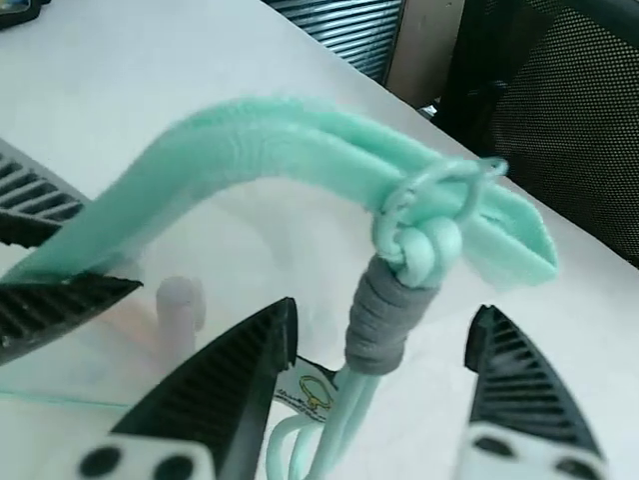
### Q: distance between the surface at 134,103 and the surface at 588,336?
About 426 millimeters

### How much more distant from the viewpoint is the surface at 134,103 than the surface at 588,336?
About 62 millimeters

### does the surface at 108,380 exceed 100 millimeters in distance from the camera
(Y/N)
Y

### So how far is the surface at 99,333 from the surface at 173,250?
About 78 millimeters

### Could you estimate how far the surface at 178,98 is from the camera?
About 432 millimeters

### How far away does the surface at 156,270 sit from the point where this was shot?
About 321 millimeters

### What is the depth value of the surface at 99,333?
About 280 millimeters

